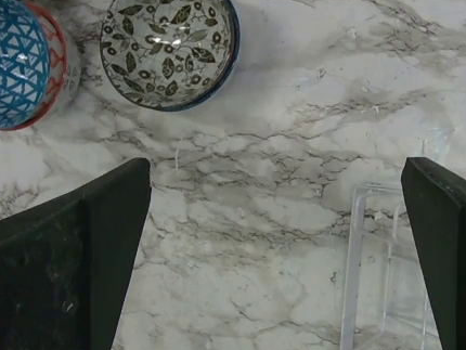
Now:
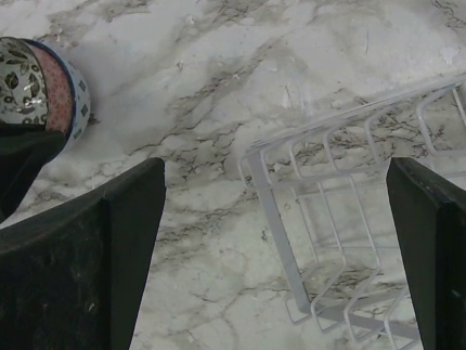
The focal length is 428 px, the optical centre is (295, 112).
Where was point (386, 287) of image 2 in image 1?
out of view
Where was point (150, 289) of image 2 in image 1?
[188, 277]
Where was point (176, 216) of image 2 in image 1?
[250, 216]
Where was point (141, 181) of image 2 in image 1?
on the gripper
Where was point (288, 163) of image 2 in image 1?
[392, 216]
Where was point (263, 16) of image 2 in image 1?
[430, 63]
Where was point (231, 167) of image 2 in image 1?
[330, 194]
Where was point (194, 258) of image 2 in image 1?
[250, 267]
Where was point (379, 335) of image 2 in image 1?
out of view
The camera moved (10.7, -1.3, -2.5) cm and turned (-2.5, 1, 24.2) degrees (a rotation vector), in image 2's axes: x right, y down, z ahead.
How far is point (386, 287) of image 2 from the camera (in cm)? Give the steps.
Same point in image 1: out of view, so can't triangulate
Depth by eye ≈ 37.3 cm
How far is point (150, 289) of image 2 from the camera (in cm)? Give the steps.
Same point in image 1: (188, 277)
Lens distortion: small
Corrected for the turn = (188, 277) rotated by (2.5, -1, -24.2) degrees = (254, 287)
Disparity in x = 254 − 150 = 104 px
Pixels from centre = 254 − 295 = -41 px
Depth = (focal length × move right − pixels from centre × move ahead) / disparity = (428 × 10.7 − (-41) × (-2.5)) / 104 = (4579.6 − 102.5) / 104 = 4477.1 / 104 = 43.0 cm
